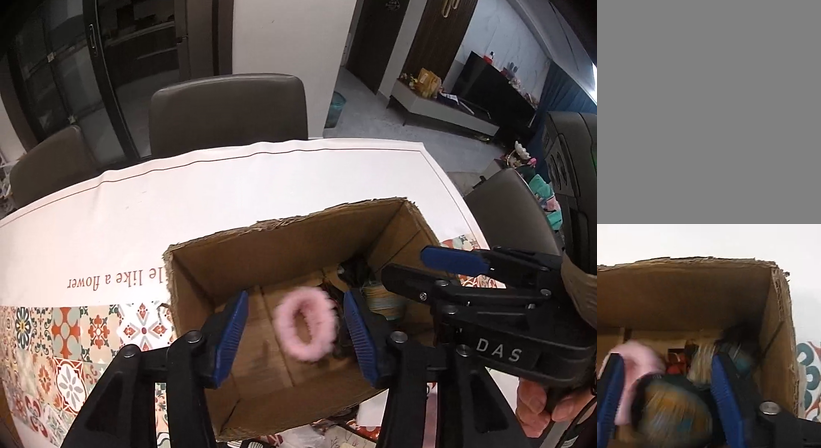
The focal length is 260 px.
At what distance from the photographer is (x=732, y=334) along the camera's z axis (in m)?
0.269

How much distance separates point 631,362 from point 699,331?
0.085 metres

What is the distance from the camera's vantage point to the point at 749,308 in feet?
0.726

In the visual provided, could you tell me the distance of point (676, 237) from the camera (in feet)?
1.129

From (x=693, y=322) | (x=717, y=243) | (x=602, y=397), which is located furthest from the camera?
(x=717, y=243)

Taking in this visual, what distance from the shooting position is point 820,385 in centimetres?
27.4

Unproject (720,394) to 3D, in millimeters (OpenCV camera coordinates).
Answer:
(5, 25, 106)

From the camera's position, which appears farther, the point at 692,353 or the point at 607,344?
the point at 607,344

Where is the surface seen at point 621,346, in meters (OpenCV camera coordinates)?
(-0.086, 0.012, 0.245)

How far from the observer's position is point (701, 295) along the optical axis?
20.0 cm

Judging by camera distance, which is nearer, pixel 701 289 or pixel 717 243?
pixel 701 289

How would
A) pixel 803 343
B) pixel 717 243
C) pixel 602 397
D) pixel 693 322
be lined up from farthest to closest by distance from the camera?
pixel 717 243 > pixel 803 343 > pixel 693 322 > pixel 602 397

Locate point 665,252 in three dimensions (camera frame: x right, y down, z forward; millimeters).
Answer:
(-59, -115, 339)

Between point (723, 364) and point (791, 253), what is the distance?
26.2 centimetres

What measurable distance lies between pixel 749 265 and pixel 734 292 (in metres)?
0.038

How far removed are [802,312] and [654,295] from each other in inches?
7.31

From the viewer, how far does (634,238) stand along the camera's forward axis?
0.352 m

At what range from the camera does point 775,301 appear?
16.6 cm

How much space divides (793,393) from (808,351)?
0.540 ft

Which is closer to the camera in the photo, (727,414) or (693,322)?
(727,414)

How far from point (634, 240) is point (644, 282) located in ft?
0.690

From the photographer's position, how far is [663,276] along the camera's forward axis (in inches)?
6.74

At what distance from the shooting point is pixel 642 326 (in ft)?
0.933
